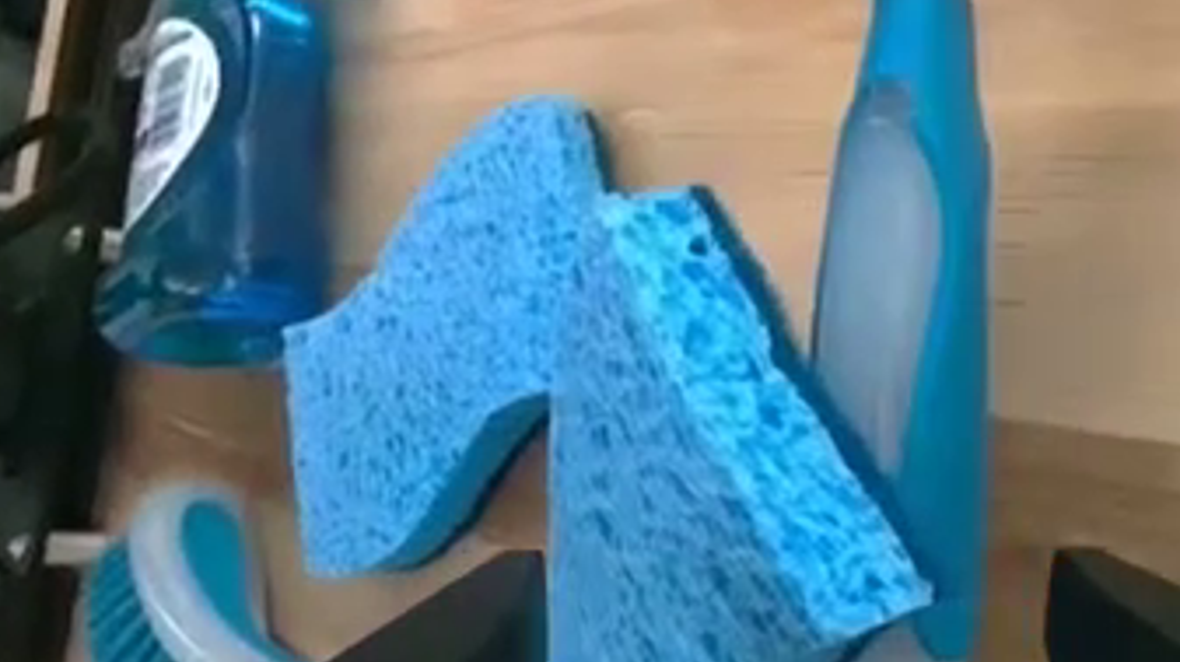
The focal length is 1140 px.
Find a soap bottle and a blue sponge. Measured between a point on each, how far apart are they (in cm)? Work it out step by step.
Soap bottle: pixel (215, 278), depth ≈ 28.1 cm
Blue sponge: pixel (425, 359), depth ≈ 23.4 cm
Difference in the image plane ≈ 6.8 cm
Depth difference = 28.1 − 23.4 = 4.7 cm
Distance = √(difference in the image plane² + depth difference²) = √(6.8² + 4.7²) = 8.3 cm
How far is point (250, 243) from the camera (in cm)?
28.1
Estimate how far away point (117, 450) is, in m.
0.394
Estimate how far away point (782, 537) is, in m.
0.123
